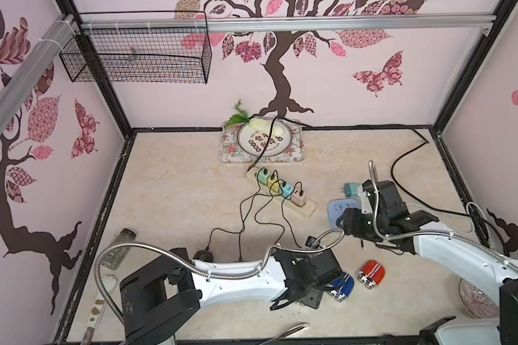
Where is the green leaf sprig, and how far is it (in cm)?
(241, 117), 120.8 cm
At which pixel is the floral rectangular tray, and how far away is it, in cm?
(230, 150), 115.9 cm
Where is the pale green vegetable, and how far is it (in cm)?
(259, 124), 118.3 cm
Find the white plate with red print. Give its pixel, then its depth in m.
(280, 140), 1.184 m
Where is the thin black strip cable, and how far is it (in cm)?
(278, 118), 123.7 cm
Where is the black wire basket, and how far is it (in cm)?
(183, 56), 80.9 cm
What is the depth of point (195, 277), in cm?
46.1
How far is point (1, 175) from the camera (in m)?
0.690
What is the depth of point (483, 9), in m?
0.951
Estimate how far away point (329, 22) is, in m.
0.944
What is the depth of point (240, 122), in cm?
122.3
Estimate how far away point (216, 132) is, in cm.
121.9
